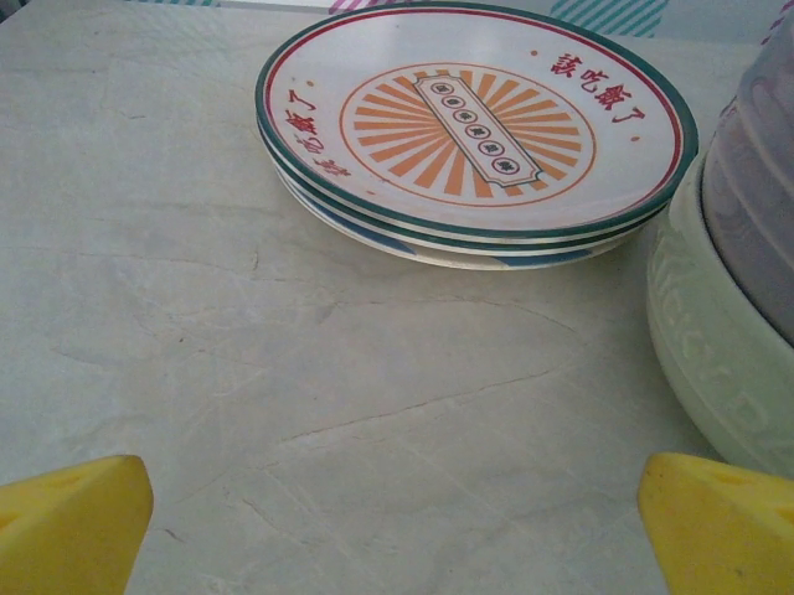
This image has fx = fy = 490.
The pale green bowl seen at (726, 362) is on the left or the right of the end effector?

Should be right.

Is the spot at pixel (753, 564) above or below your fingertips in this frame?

In the frame, the spot at pixel (753, 564) is below the fingertips.

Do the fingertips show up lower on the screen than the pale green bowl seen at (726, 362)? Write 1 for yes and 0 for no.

1.

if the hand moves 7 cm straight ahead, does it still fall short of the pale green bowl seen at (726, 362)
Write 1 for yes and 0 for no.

0

